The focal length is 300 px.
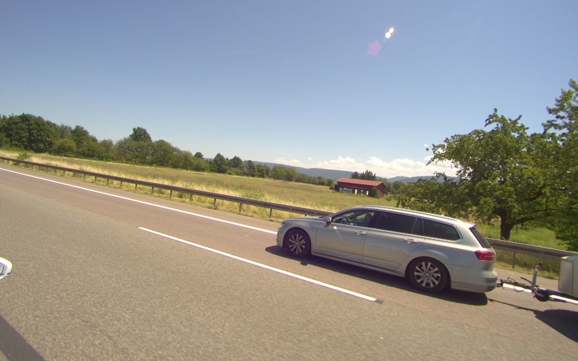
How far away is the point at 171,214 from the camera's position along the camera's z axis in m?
11.8

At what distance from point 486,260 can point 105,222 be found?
901 centimetres

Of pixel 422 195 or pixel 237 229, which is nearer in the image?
pixel 237 229

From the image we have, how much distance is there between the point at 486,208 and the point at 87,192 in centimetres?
2132

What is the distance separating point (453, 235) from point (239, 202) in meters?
11.8

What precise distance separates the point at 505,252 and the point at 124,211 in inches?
451

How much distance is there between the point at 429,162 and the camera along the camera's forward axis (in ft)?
76.4

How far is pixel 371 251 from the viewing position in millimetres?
5965

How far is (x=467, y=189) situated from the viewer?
17519 millimetres

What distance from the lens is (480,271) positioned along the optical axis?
5.03 meters

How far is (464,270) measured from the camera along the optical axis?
5142 millimetres

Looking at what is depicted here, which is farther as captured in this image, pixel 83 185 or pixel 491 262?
pixel 83 185

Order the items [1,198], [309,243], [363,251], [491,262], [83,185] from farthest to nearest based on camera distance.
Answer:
[83,185] > [1,198] > [309,243] > [363,251] > [491,262]

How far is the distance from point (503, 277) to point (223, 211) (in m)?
12.8

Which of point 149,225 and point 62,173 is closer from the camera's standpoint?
point 149,225

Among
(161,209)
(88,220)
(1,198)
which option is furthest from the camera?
(161,209)

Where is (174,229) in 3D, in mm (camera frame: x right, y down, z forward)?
(-3301, 1142, 8493)

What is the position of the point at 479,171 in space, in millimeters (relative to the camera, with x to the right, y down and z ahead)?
(11315, -988, 17789)

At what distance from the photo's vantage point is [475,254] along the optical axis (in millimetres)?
5085

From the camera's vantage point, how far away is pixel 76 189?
1690 cm

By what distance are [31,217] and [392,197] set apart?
1879 cm

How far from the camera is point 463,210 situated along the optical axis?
2044 centimetres

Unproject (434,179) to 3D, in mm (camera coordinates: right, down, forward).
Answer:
(11019, -689, 22764)
